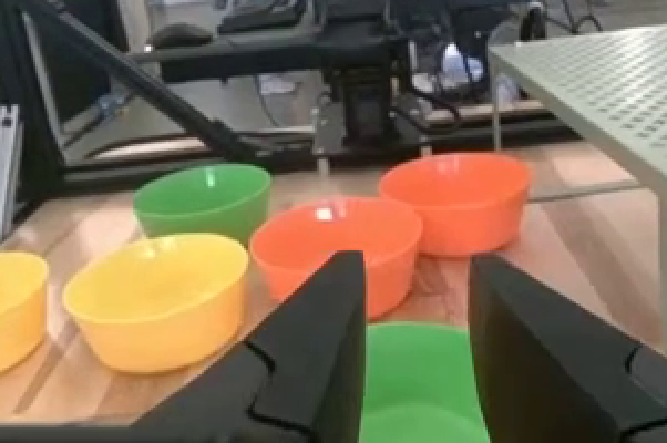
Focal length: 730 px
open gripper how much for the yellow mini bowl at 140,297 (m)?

I'd put it at 0.103 meters.

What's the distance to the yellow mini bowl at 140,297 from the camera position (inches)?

About 20.4 inches.

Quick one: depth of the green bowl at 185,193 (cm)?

65.2 centimeters.

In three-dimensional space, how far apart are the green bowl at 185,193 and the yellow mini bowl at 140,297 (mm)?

Estimated: 151 millimeters.

